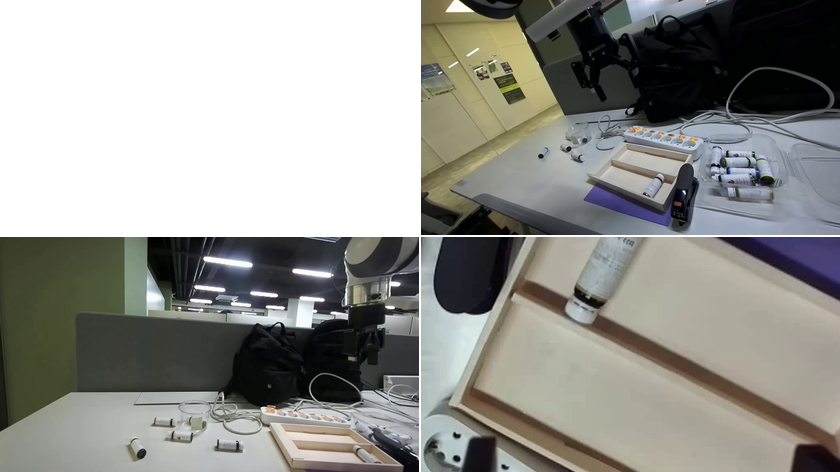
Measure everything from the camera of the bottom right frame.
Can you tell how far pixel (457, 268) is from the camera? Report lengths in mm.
It's 360 mm away.
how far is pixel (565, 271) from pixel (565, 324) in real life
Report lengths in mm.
My estimate is 39 mm.
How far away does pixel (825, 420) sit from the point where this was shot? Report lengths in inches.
Roughly 17 in from the viewpoint.
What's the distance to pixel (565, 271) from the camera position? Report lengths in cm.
It's 41 cm away.
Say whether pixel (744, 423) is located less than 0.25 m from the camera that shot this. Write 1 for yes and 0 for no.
0
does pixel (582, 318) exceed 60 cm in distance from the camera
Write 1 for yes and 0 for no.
0
